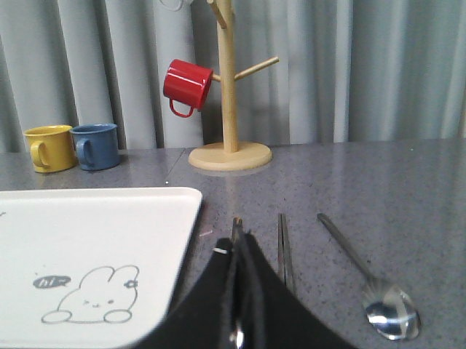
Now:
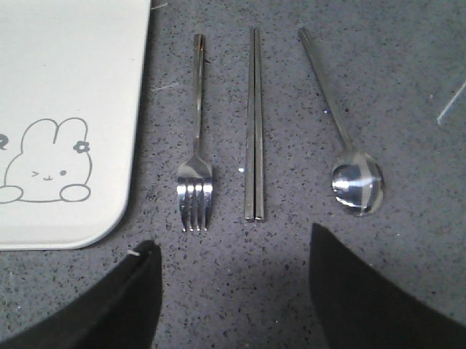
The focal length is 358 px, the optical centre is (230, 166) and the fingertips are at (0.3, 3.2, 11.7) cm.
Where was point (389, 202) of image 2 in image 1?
[428, 329]
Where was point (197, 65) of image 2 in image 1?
[235, 234]
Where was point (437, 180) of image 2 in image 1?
out of view
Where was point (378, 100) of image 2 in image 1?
[396, 255]
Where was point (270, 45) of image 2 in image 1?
[295, 223]
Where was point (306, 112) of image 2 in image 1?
[331, 262]
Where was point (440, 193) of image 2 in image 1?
out of view
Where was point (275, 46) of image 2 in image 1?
[299, 224]
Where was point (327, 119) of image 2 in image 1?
[351, 267]
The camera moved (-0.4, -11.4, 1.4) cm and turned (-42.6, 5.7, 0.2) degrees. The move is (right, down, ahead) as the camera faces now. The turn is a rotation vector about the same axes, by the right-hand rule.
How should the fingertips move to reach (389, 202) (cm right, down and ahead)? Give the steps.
In image 1: (428, 329)
Lens distortion: small
Without the rotation = (428, 329) rotated by (42.6, -5.7, -0.2) degrees = (376, 47)
Shift in y = 47 - 202 = -155 px
Pixels from centre = 47 - 166 = -119 px
Depth = (focal length · move down - pixels from centre · move ahead) / shift = (358 · (-11.4) - (-119) · 1.4) / (-155) = (-4081.2 - (-166.6)) / (-155) = -3914.6 / (-155) = 25.3 cm
Right of the camera = (x - centre x) · depth / focal length = (389 - 230) · 25.3 / 358 = 11.2 cm
Down from the camera = (y - centre y) · depth / focal length = (202 - 166) · 25.3 / 358 = 2.5 cm
From the fingertips = (right, down, depth) - fingertips = (11.2, 2.5, 25.3) - (0.3, 3.2, 11.7) = (10.9, -0.7, 13.6) cm
Is that point where the fingertips would close? no
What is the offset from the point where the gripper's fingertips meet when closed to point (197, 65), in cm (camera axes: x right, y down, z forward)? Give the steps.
In image 1: (235, 234)
Lens distortion: small
Without the rotation = (235, 234) rotated by (42.6, -5.7, -0.2) degrees = (195, -57)
Shift in y = -57 - 65 = -122 px
Pixels from centre = -57 - 166 = -223 px
Depth = (focal length · move down - pixels from centre · move ahead) / shift = (358 · (-11.4) - (-223) · 1.4) / (-122) = (-4081.2 - (-312.2)) / (-122) = -3769 / (-122) = 30.9 cm
Right of the camera = (x - centre x) · depth / focal length = (197 - 230) · 30.9 / 358 = -2.8 cm
Down from the camera = (y - centre y) · depth / focal length = (65 - 166) · 30.9 / 358 = -8.7 cm
From the fingertips = (right, down, depth) - fingertips = (-2.8, -8.7, 30.9) - (0.3, 3.2, 11.7) = (-3.1, -11.9, 19.2) cm
Is that point where the fingertips would close? no
